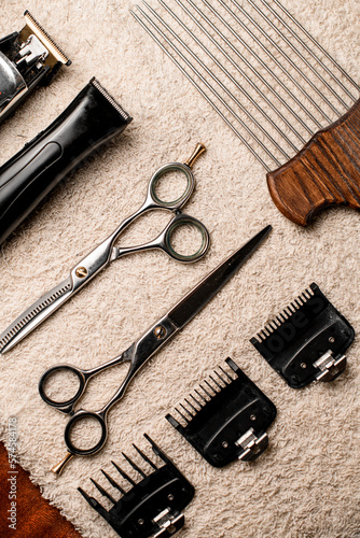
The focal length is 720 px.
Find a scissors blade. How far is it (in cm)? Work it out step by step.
Position in the image: (213, 282)
Edges: (172, 322), (271, 226)
Span in the image = √((271 - 172)² + (322 - 226)²) = 138 px
Physical span ≈ 7.5 cm
Distance from the camera = focal length × physical span / span in the image = 720 × 7.5 / 138 = 39.1 cm
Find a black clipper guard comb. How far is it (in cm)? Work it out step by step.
Position in the image: (226, 418)
Edges: (194, 447), (259, 388)
Span in the image = √((259 - 194)² + (447 - 388)²) = 88 px
Physical span ≈ 4.7 cm
Distance from the camera = focal length × physical span / span in the image = 720 × 4.7 / 88 = 38.5 cm
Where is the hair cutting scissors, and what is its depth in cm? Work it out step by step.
Position in the image: (140, 351)
Edges: (54, 467), (270, 226)
Span in the image = √((270 - 54)² + (467 - 226)²) = 324 px
Physical span ≈ 17.5 cm
Distance from the camera = focal length × physical span / span in the image = 720 × 17.5 / 324 = 38.9 cm
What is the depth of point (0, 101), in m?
0.376
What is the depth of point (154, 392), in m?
0.390
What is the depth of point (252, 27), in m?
0.410
